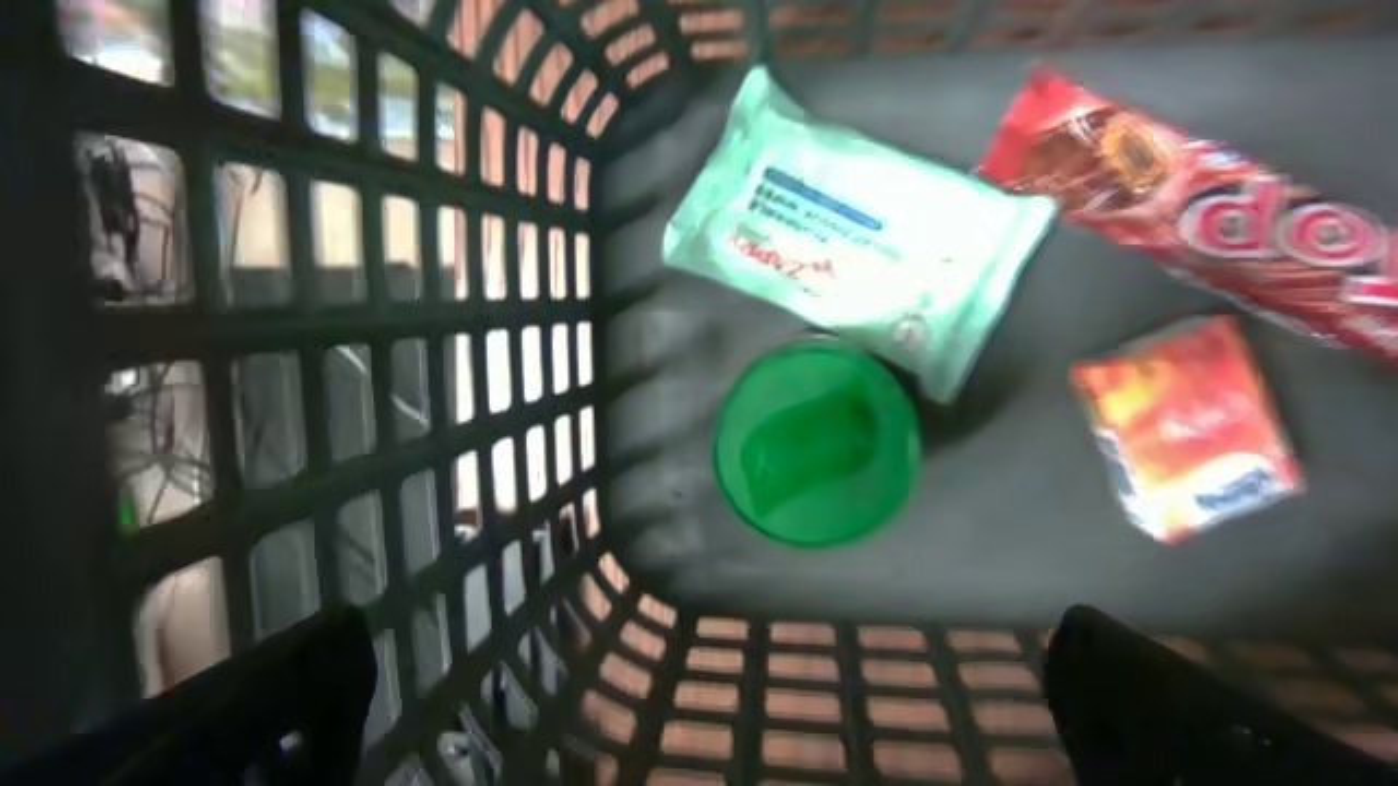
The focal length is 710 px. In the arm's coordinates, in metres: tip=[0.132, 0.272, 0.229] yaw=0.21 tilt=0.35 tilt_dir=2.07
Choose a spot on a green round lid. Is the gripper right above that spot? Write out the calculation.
Green round lid: at (818, 444)
Where the gripper would land: (745, 451)
Error right in the picture ≈ 0.023 m
Error up in the picture ≈ 0.002 m
Picture right, in the arm's axes = (cos(yaw), sin(yaw)) = (cos(0.21), sin(0.21)) = (0.978, 0.208)
Picture up, in the arm's axes = (-sin(yaw), cos(yaw)) = (-0.208, 0.978)
Move = error right × picture right + error up × picture up = 0.023 × (0.978, 0.208) + 0.002 × (-0.208, 0.978) = (0.022, 0.007) m
Target = tip + move = (0.132, 0.272) + (0.022, 0.007) = (0.154, 0.279) m
Distance to move = √(0.022² + 0.007²) = 0.023 m
Lined up (within 0.02 m)? 0.023 ≥ 0.02, so no
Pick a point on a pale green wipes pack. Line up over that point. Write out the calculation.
Pale green wipes pack: at (852, 221)
Where the gripper would land: (745, 451)
Error right in the picture ≈ 0.037 m
Error up in the picture ≈ 0.077 m
Picture right, in the arm's axes = (cos(yaw), sin(yaw)) = (cos(0.21), sin(0.21)) = (0.978, 0.208)
Picture up, in the arm's axes = (-sin(yaw), cos(yaw)) = (-0.208, 0.978)
Move = error right × picture right + error up × picture up = 0.037 × (0.978, 0.208) + 0.077 × (-0.208, 0.978) = (0.020, 0.083) m
Target = tip + move = (0.132, 0.272) + (0.020, 0.083) = (0.152, 0.355) m
Distance to move = √(0.020² + 0.083²) = 0.085 m
Already lined up (within 0.02 m)? 0.085 ≥ 0.02, so no
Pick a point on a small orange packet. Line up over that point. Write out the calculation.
Small orange packet: at (1189, 422)
Where the gripper would land: (745, 451)
Error right in the picture ≈ 0.160 m
Error up in the picture ≈ 0.005 m
Picture right, in the arm's axes = (cos(yaw), sin(yaw)) = (cos(0.21), sin(0.21)) = (0.978, 0.208)
Picture up, in the arm's axes = (-sin(yaw), cos(yaw)) = (-0.208, 0.978)
Move = error right × picture right + error up × picture up = 0.160 × (0.978, 0.208) + 0.005 × (-0.208, 0.978) = (0.155, 0.038) m
Target = tip + move = (0.132, 0.272) + (0.155, 0.038) = (0.287, 0.310) m
Distance to move = √(0.155² + 0.038²) = 0.160 m
Already lined up (within 0.02 m)? 0.160 ≥ 0.02, so no
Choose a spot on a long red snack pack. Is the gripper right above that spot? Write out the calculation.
Long red snack pack: at (1204, 197)
Where the gripper would land: (745, 451)
Error right in the picture ≈ 0.166 m
Error up in the picture ≈ 0.087 m
Picture right, in the arm's axes = (cos(yaw), sin(yaw)) = (cos(0.21), sin(0.21)) = (0.978, 0.208)
Picture up, in the arm's axes = (-sin(yaw), cos(yaw)) = (-0.208, 0.978)
Move = error right × picture right + error up × picture up = 0.166 × (0.978, 0.208) + 0.087 × (-0.208, 0.978) = (0.144, 0.120) m
Target = tip + move = (0.132, 0.272) + (0.144, 0.120) = (0.276, 0.392) m
Distance to move = √(0.144² + 0.120²) = 0.187 m
Lined up (within 0.02 m)? 0.187 ≥ 0.02, so no
